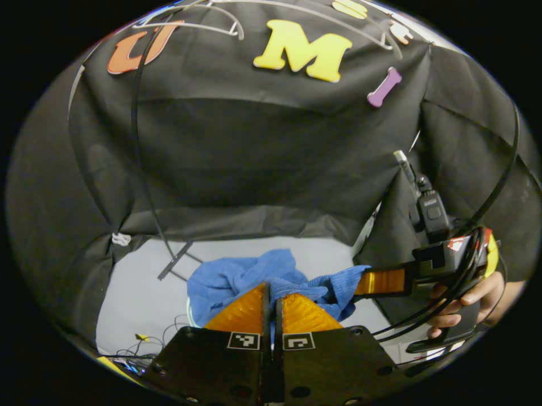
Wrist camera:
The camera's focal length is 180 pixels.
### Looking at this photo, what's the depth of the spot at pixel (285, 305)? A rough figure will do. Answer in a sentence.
I'd say 10 centimetres.

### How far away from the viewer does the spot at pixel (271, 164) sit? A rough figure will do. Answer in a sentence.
The camera is 77 centimetres from the spot at pixel (271, 164).

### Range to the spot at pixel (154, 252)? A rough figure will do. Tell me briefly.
Close to 91 centimetres.

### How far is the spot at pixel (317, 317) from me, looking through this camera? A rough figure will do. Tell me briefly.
Roughly 9 centimetres from the viewpoint.

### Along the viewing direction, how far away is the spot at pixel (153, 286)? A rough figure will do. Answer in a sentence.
The spot at pixel (153, 286) sits about 74 centimetres away.

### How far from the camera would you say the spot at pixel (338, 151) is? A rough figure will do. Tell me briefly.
79 centimetres.

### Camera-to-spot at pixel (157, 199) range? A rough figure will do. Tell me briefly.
Depth: 76 centimetres.

